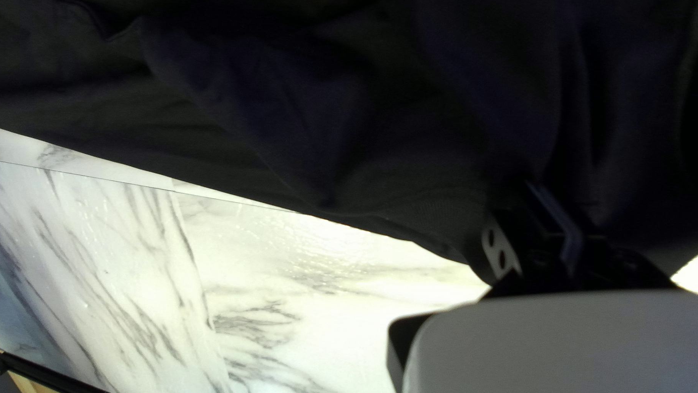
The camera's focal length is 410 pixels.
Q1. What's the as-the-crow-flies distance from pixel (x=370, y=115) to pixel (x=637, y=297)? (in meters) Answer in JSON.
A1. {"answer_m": 0.126}

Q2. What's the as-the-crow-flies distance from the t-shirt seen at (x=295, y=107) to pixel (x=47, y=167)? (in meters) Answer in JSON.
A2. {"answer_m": 0.257}

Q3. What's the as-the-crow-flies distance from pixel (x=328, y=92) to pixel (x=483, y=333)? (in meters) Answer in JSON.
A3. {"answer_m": 0.133}

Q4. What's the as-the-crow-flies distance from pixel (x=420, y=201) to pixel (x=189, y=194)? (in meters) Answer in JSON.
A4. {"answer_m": 0.171}

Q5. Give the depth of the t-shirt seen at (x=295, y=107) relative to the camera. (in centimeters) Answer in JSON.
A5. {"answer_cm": 18.5}

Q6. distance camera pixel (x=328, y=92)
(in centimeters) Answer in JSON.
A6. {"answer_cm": 18.0}

